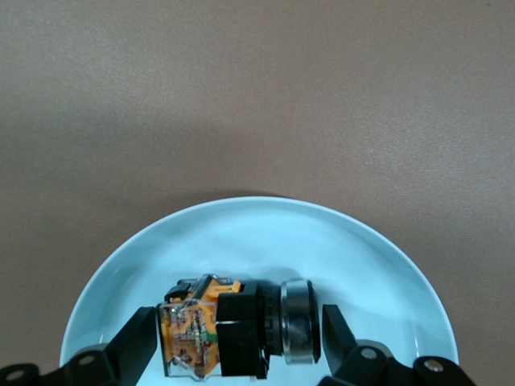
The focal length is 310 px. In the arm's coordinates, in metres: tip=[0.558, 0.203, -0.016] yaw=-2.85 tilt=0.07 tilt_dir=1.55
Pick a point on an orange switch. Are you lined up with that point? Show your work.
Orange switch: at (233, 334)
Spot straight below the gripper: (240, 314)
Error right in the picture: about 0.002 m
Error up in the picture: about 0.012 m (measured in the arm's xy plane; from this camera angle, the point appears below the landing spot)
Picture right, in the arm's axes = (cos(yaw), sin(yaw)) = (cos(-2.85), sin(-2.85)) = (-0.958, -0.287)
Picture up, in the arm's axes = (-sin(yaw), cos(yaw)) = (0.287, -0.958)
Move = error right * picture right + error up * picture up = 0.002 * (-0.958, -0.287) + 0.012 * (0.287, -0.958) = (0.002, -0.012) m
Target = tip + move = (0.558, 0.203) + (0.002, -0.012) = (0.560, 0.191) m
Length of the move = sqrt(0.002^2 + (-0.012)^2) = 0.012 m
Lined up (within 0.02 m)? 0.012 < 0.02, so yes
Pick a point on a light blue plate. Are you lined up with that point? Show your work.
Light blue plate: at (265, 233)
Spot straight below the gripper: (240, 314)
Error right in the picture: about 0.015 m
Error up in the picture: about 0.046 m
Picture right, in the arm's axes = (cos(yaw), sin(yaw)) = (cos(-2.85), sin(-2.85)) = (-0.958, -0.287)
Picture up, in the arm's axes = (-sin(yaw), cos(yaw)) = (0.287, -0.958)
Move = error right * picture right + error up * picture up = 0.015 * (-0.958, -0.287) + 0.046 * (0.287, -0.958) = (-0.001, -0.048) m
Target = tip + move = (0.558, 0.203) + (-0.001, -0.048) = (0.557, 0.155) m
Length of the move = sqrt((-0.001)^2 + (-0.048)^2) = 0.048 m
Lined up (within 0.02 m)? 0.048 >= 0.02, so no
